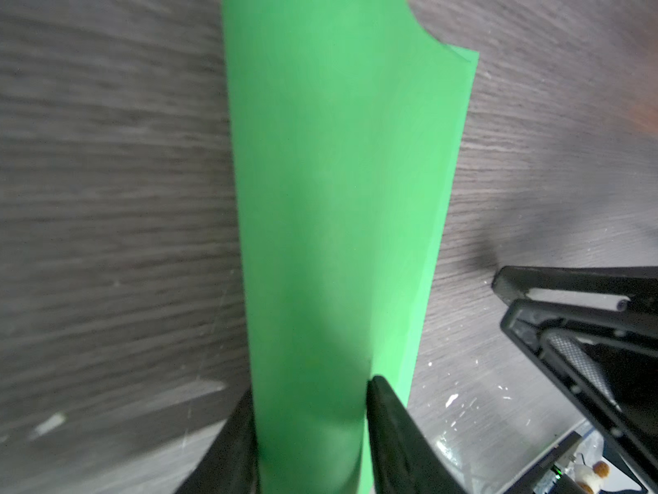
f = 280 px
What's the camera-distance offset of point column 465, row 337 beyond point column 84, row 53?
about 4.5 inches
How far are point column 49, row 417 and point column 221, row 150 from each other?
about 2.9 inches
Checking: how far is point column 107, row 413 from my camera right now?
about 2.9 inches
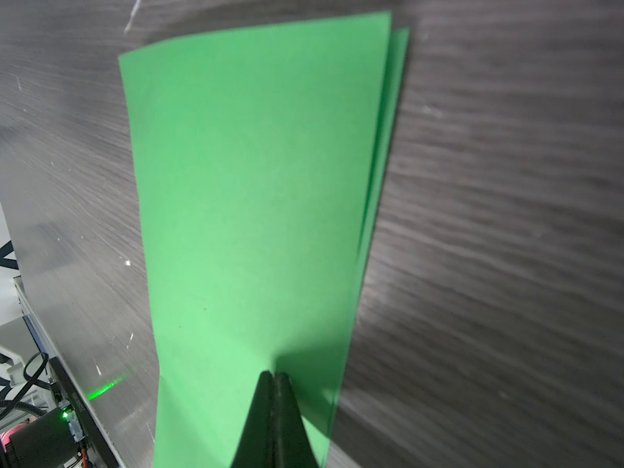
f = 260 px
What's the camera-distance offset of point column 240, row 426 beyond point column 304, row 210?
about 1.6 inches
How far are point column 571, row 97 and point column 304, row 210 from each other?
about 2.0 inches
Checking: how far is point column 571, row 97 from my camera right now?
about 1.8 inches
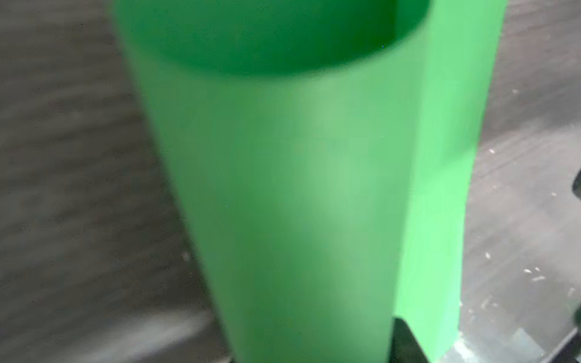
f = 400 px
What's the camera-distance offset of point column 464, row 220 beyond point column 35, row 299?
about 2.5 inches
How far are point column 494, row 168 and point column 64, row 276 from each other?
about 4.7 inches
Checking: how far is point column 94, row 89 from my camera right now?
about 2.2 inches
